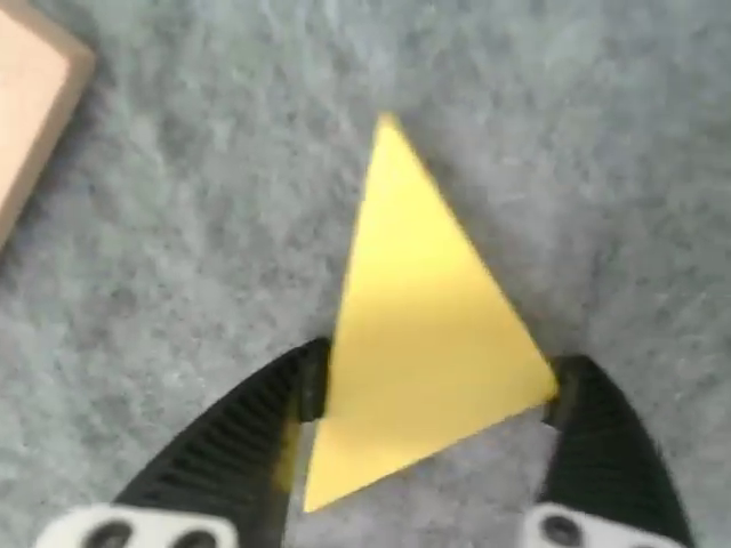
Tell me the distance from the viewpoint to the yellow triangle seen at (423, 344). 0.108 meters
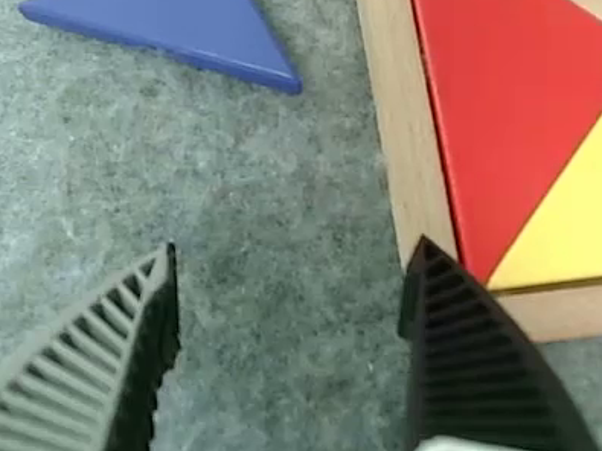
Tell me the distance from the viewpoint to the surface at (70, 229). 0.125 meters
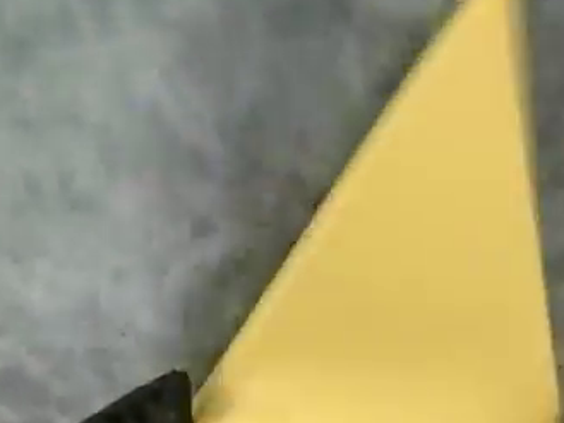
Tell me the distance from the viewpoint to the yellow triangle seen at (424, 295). 0.113 meters
